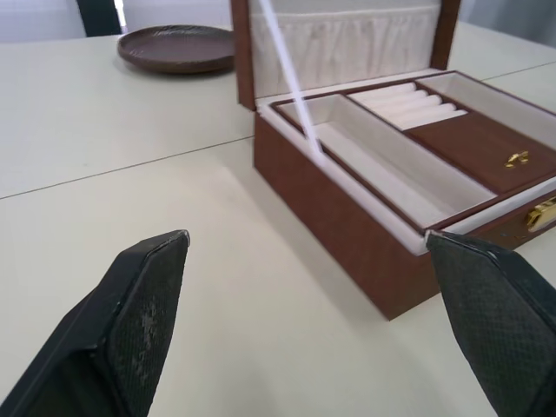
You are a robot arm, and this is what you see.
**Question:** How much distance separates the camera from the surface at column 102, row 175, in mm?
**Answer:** 276 millimetres.

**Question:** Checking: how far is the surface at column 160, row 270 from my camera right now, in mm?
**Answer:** 79 millimetres.

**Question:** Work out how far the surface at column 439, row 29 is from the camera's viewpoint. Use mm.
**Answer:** 346 millimetres.

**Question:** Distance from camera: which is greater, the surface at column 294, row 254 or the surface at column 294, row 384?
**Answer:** The surface at column 294, row 254.

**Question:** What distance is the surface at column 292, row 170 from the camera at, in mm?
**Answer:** 238 millimetres.

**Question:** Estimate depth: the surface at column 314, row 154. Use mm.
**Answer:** 212 millimetres.

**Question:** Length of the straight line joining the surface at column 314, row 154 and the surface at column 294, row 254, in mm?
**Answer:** 66 millimetres.

